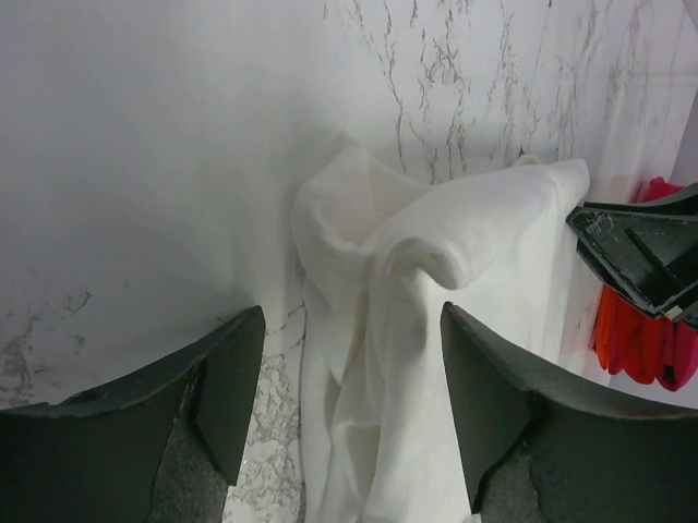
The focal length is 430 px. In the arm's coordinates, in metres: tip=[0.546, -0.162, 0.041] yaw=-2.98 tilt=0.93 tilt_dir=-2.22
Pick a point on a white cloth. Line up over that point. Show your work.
White cloth: at (394, 247)
Going straight down, the gripper lands at: (322, 304)
Error right in the image ≈ 0.013 m
Error up in the image ≈ 0.024 m
Image right, in the arm's axes = (cos(yaw), sin(yaw)) = (cos(-2.98), sin(-2.98)) = (-0.987, -0.161)
Image up, in the arm's axes = (-sin(yaw), cos(yaw)) = (0.161, -0.987)
Move = error right × image right + error up × image up = 0.013 × (-0.987, -0.161) + 0.024 × (0.161, -0.987) = (-0.009, -0.026) m
Target = tip + move = (0.546, -0.162) + (-0.009, -0.026) = (0.537, -0.188) m
Length of the move = √((-0.009)² + (-0.026)²) = 0.028 m
Lined up already (within 0.02 m)? 0.028 ≥ 0.02, so no
